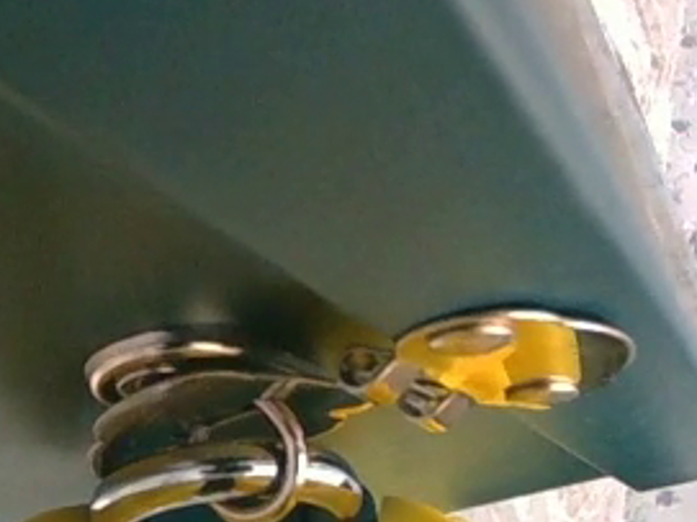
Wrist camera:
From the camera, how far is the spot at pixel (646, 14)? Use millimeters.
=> 598
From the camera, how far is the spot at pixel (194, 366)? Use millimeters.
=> 74
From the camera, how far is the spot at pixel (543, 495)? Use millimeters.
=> 506
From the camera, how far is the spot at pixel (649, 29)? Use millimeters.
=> 608
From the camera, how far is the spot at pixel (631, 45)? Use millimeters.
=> 573
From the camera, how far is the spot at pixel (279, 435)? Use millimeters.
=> 79
